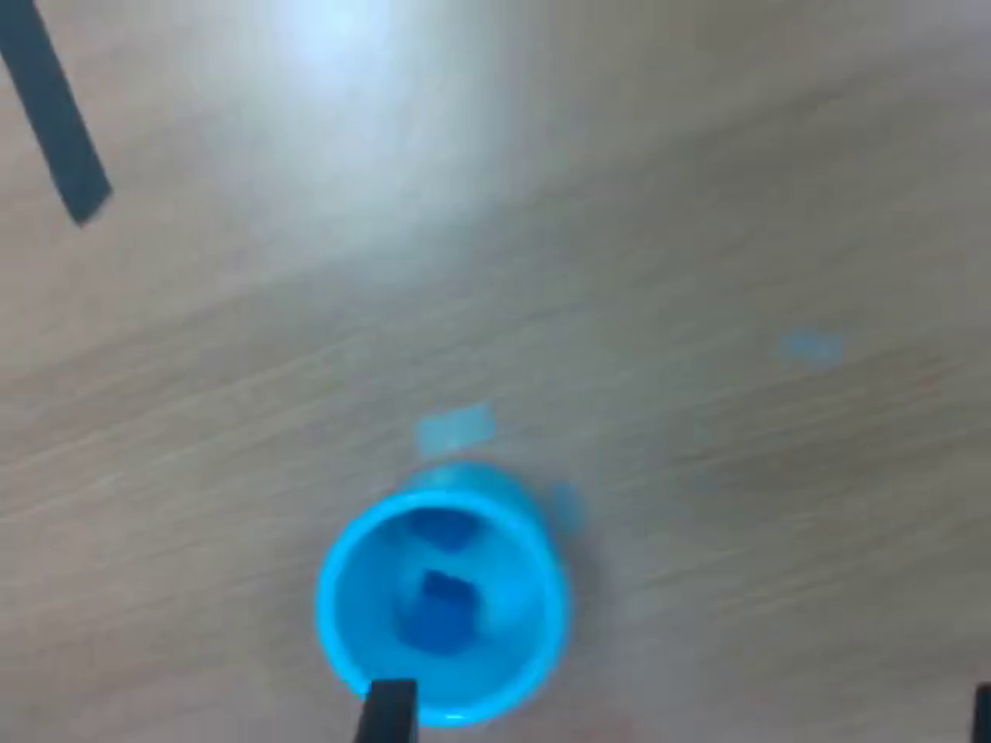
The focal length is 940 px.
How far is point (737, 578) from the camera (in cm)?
43.8
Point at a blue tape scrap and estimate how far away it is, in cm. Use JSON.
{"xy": [459, 429], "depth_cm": 43.2}
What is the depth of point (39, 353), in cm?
44.0
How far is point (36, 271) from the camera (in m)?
0.43
